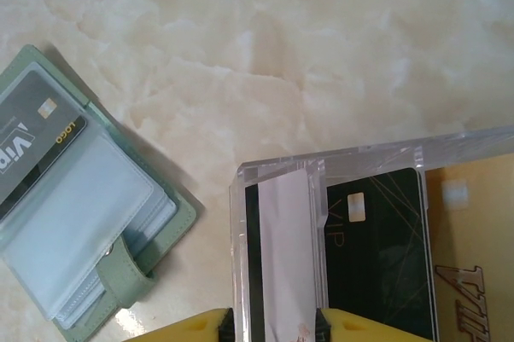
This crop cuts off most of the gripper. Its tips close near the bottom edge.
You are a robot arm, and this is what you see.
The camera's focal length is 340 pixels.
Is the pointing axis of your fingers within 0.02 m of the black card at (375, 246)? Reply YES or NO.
NO
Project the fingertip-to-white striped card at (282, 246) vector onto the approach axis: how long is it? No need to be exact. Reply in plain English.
That'd be 0.05 m.
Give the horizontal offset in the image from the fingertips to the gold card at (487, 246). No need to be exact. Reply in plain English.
Best guess: 0.07 m right.
